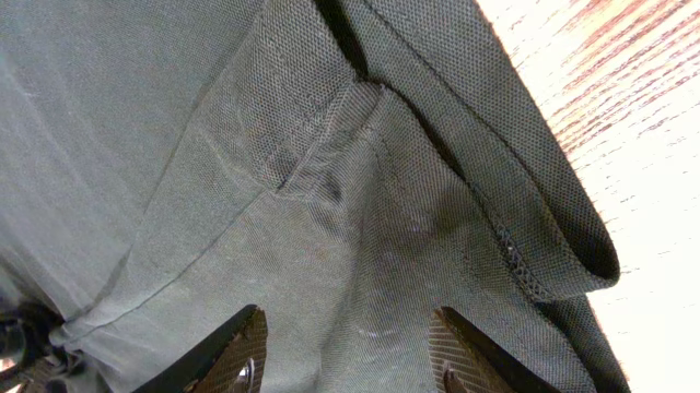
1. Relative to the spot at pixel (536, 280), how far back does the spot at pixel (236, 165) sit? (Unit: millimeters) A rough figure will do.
32
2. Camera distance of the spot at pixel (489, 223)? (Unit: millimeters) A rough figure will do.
108
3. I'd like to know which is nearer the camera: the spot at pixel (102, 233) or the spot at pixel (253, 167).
spot at pixel (253, 167)
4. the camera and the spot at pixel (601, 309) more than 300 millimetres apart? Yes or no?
no
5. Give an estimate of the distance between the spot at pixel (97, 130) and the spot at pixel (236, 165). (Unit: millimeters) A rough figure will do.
86
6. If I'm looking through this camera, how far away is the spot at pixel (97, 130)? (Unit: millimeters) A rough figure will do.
171
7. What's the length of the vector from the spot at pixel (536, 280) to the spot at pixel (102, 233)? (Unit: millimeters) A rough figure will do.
240
